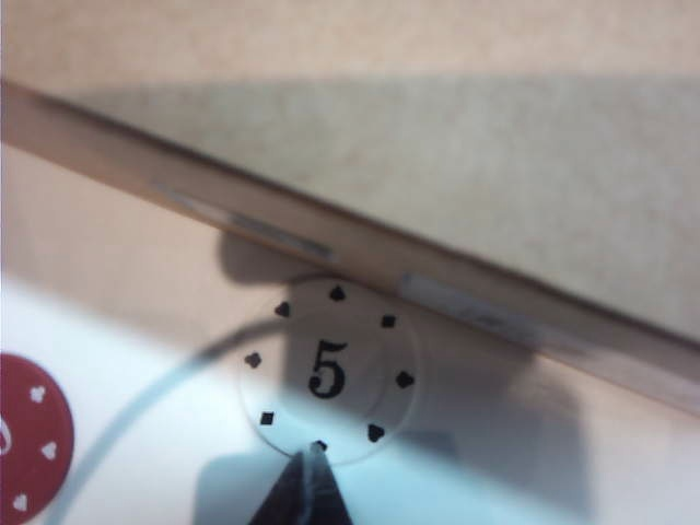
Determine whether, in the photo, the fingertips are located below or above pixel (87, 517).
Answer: In the photo, the fingertips are above pixel (87, 517).
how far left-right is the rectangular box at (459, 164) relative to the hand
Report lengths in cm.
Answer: For the rectangular box at (459, 164): 1.8 centimeters right.
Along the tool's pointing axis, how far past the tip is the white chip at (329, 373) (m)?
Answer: 0.015 meters along the approach axis.
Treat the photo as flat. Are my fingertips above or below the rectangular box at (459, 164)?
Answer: In the photo, the fingertips are below the rectangular box at (459, 164).
